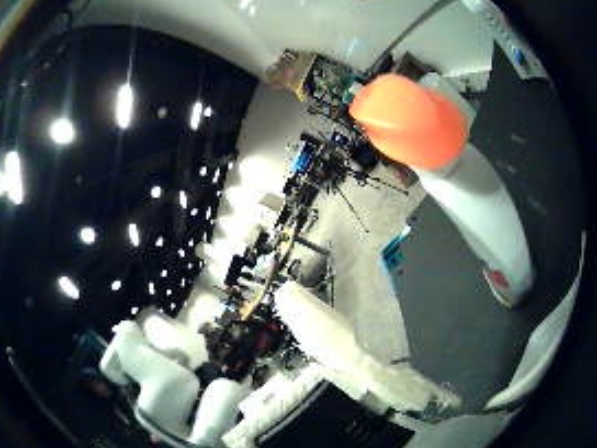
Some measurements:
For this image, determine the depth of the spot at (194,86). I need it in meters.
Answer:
2.60 m
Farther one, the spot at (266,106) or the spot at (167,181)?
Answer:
the spot at (266,106)
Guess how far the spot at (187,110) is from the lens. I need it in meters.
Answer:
2.86 m
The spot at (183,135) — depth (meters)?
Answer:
3.13 m
